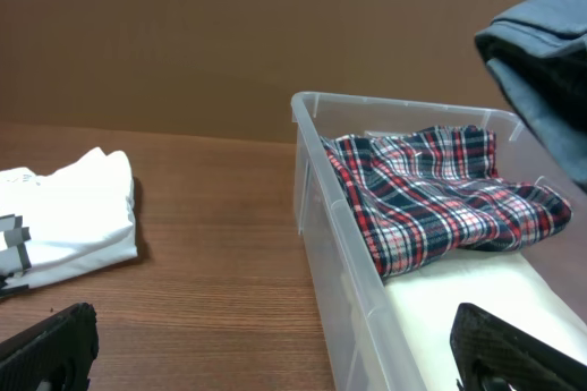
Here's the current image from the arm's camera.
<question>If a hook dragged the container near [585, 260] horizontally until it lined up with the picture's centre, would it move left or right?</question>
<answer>Left.</answer>
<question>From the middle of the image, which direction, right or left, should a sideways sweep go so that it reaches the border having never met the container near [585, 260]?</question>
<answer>Left.</answer>
